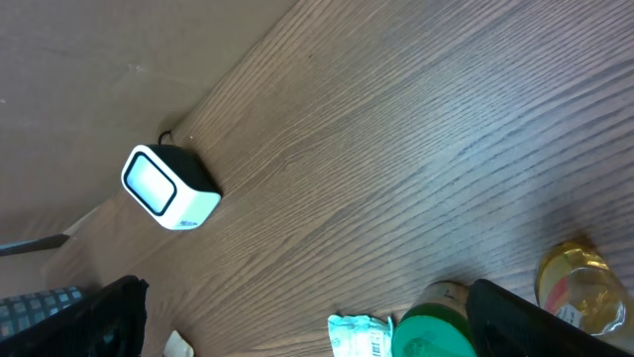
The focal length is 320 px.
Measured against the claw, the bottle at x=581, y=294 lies right.
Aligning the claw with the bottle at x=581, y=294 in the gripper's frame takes 16.7 centimetres to the right and 7.8 centimetres down.
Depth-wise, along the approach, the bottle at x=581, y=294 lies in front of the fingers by 8.1 centimetres.
